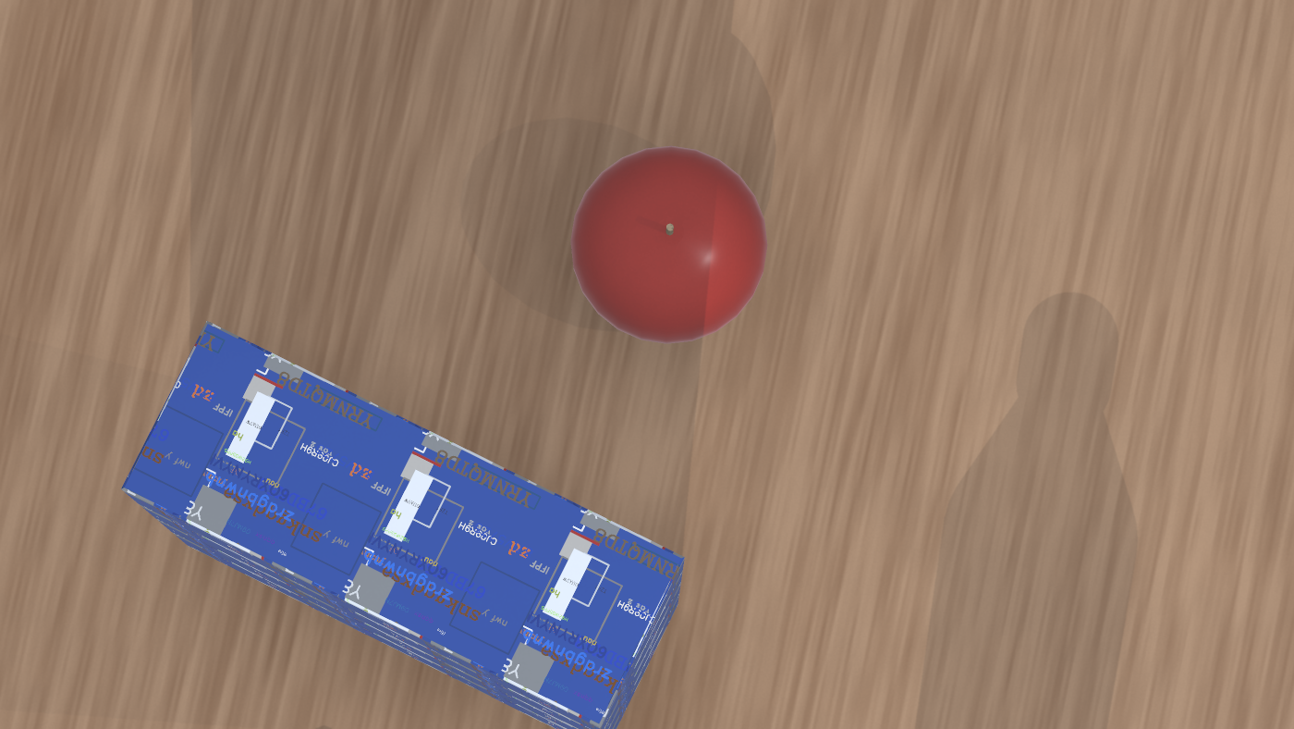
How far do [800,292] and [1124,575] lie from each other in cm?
15.1

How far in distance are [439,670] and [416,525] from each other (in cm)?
21.2

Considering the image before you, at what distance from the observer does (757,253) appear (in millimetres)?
1619

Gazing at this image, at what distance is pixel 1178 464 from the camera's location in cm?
165.7

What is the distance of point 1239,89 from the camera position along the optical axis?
167.3 centimetres

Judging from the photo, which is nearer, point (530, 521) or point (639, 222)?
point (530, 521)

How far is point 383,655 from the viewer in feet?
5.407

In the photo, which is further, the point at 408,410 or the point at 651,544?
the point at 408,410

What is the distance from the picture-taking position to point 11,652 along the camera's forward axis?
164.8cm

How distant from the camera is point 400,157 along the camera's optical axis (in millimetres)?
1669

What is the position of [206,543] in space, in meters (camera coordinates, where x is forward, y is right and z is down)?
(1.536, -0.144, 0.058)

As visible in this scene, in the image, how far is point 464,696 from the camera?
64.83 inches

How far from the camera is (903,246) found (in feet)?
5.465

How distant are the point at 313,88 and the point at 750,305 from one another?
17.3 centimetres

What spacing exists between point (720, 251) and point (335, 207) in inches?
5.87

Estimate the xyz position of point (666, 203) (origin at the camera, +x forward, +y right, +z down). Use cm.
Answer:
(160.5, 0.7, -5.5)
